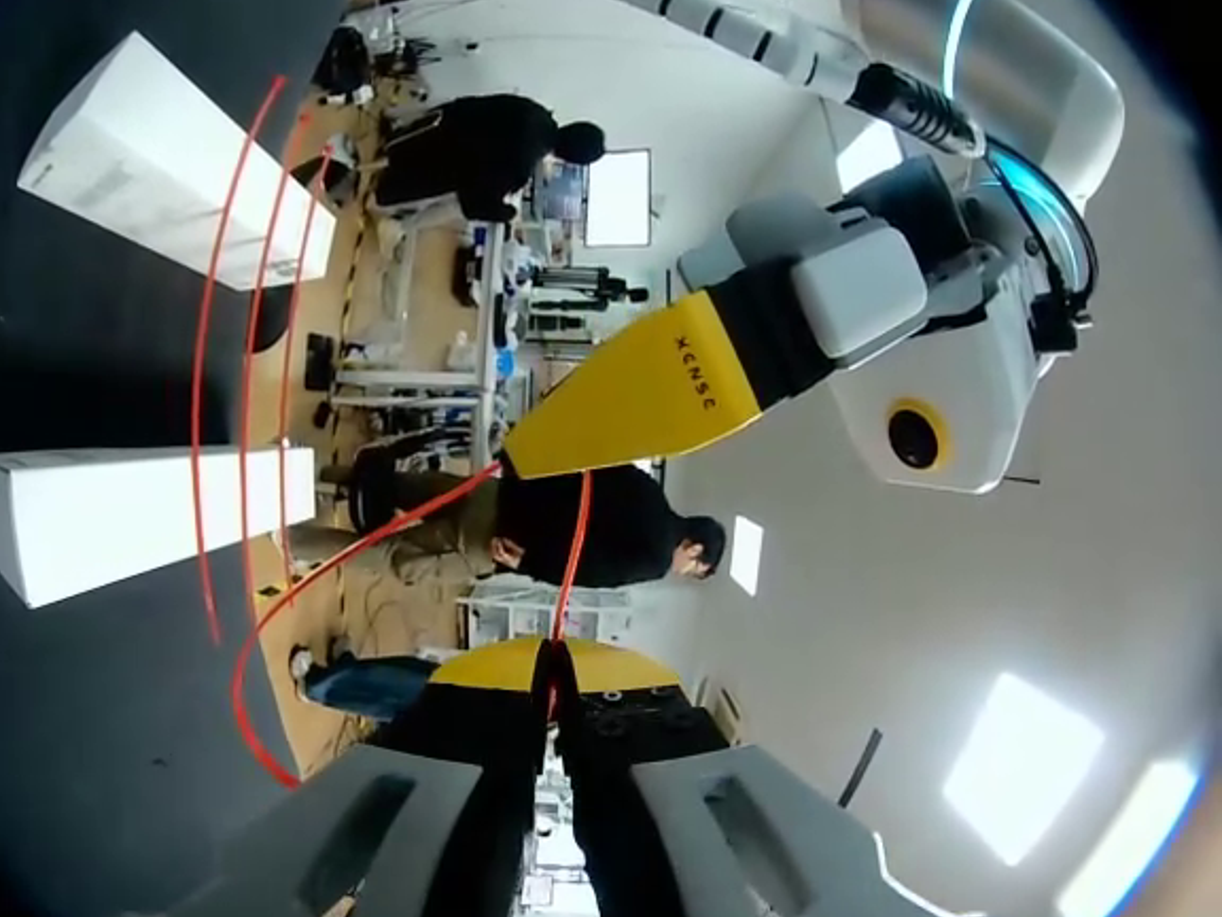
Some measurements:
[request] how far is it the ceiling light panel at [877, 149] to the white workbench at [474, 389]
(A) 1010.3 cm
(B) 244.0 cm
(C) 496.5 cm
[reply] B
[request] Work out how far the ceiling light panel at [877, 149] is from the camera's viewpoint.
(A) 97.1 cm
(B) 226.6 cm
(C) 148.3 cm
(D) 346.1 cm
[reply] C
